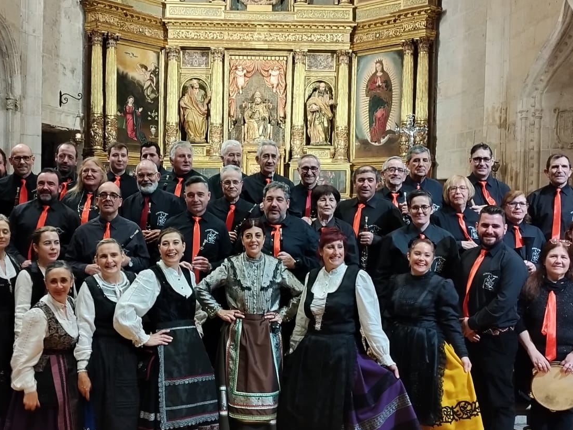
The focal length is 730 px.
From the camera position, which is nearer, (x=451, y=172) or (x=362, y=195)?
(x=362, y=195)

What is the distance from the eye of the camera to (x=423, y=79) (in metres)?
12.8

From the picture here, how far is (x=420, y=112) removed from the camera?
42.2 feet

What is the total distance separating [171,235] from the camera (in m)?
4.26

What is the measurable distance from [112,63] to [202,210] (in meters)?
8.01

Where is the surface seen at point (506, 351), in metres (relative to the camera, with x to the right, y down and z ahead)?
(1.36, 0.85, 4.59)

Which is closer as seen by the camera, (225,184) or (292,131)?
(225,184)

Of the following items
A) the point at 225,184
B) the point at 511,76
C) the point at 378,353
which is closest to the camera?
the point at 378,353

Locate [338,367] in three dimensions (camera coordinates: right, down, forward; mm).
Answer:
(299, 887, 4248)

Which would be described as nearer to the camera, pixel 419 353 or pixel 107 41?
pixel 419 353

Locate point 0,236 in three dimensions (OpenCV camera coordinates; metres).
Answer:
(-1.68, 0.13, 4.17)

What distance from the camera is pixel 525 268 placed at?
462 centimetres

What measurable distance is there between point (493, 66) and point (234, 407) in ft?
27.2

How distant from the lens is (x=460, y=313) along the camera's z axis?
467cm

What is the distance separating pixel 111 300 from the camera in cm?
405

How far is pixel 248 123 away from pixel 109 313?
958cm

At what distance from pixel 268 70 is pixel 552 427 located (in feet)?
32.5

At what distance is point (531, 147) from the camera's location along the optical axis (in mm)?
9884

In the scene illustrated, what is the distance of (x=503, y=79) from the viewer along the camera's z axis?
10987mm

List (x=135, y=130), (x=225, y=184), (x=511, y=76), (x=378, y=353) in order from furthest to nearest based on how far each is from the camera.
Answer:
(x=135, y=130), (x=511, y=76), (x=225, y=184), (x=378, y=353)

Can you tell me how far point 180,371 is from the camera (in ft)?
13.6

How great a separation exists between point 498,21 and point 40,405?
9369 mm

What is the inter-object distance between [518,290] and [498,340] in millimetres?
330
